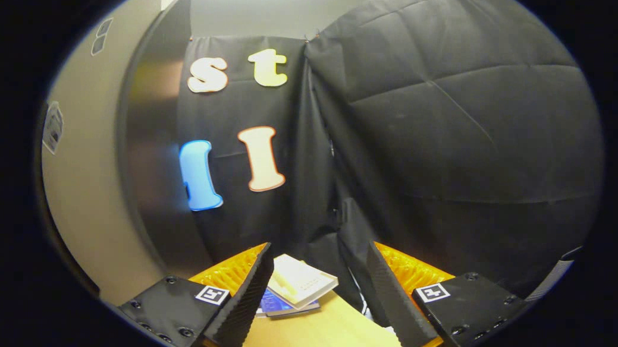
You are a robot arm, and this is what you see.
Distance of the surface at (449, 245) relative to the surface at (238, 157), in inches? 32.7 in
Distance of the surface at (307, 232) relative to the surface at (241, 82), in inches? 32.6 in
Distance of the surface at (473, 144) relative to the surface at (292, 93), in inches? 31.1 in
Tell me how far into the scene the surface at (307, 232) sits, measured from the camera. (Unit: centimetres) 83.7 cm
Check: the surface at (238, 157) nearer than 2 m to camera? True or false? true
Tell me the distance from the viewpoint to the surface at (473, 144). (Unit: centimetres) 33.2 cm
